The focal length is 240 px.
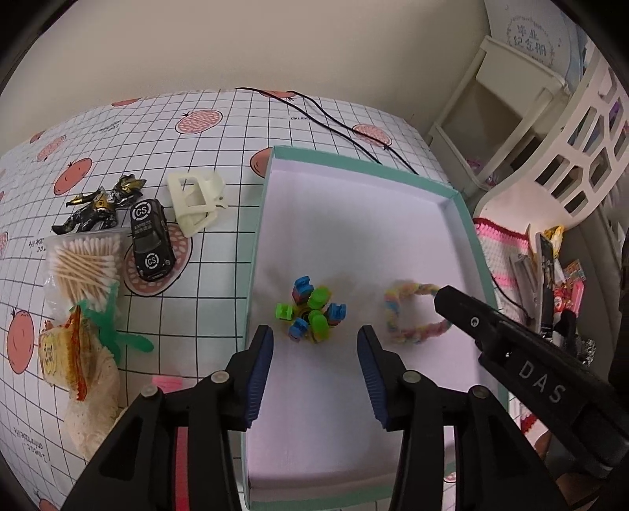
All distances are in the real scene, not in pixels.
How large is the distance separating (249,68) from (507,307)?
1.868ft

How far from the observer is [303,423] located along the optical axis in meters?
0.138

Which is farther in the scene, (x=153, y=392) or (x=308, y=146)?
(x=308, y=146)

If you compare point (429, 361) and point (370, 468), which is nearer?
point (370, 468)

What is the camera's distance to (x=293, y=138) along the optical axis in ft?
0.886

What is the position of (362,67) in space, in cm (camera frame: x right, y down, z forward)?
(9.4, -38.8, 33.2)

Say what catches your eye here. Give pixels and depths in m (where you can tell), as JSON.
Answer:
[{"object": "black toy car", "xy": [149, 244], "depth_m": 0.147}, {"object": "snack bag", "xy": [67, 354]}, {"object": "pastel braided ring", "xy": [413, 313]}, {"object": "teal-rimmed white tray", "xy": [267, 205]}, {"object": "cream plastic clip", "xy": [197, 203], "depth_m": 0.171}, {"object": "multicoloured block toy", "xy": [313, 315], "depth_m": 0.135}]

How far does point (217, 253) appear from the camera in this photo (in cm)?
18.1

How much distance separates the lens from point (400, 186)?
0.834 feet

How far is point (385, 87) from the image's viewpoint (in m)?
0.372

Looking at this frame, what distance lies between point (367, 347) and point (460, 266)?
0.201 meters

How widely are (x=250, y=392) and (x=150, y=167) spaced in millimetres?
257

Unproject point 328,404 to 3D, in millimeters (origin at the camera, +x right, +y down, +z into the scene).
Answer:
(10, 92, 148)

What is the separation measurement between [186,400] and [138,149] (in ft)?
0.975

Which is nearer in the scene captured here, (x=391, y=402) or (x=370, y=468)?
(x=391, y=402)

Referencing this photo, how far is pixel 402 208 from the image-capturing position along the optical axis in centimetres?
24.9

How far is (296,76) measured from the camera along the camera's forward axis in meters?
0.345

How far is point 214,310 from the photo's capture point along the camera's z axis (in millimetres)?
161
